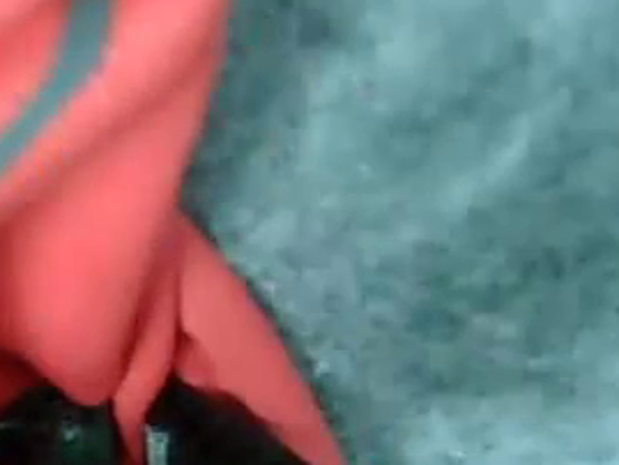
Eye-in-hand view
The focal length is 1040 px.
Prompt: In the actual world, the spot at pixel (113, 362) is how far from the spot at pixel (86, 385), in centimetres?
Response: ~0.5 centimetres

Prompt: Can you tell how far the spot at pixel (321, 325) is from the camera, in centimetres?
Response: ~11.1 centimetres

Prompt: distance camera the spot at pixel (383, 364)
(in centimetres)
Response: ~11.3 centimetres

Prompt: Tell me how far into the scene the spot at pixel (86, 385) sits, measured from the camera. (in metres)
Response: ~0.119 metres

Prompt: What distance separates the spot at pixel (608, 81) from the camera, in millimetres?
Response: ~91 millimetres

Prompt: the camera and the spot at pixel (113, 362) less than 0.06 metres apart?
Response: nope

